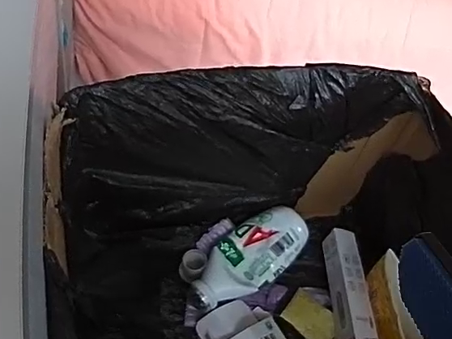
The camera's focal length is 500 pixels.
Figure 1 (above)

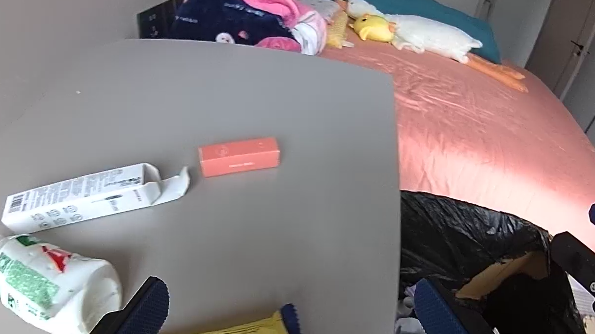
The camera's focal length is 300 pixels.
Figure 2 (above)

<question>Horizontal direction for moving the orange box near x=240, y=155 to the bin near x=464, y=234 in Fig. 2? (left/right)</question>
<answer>right</answer>
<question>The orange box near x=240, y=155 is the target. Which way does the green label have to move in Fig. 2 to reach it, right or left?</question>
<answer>right</answer>
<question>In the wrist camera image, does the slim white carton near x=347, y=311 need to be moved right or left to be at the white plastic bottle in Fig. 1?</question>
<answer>left</answer>
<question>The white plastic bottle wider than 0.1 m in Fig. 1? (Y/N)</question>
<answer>N</answer>
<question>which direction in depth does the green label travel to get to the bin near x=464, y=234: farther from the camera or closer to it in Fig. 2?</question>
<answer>farther</answer>
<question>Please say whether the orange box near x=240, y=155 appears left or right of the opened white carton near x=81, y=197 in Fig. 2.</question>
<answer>right</answer>
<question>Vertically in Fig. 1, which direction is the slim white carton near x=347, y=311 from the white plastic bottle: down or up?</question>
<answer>down</answer>
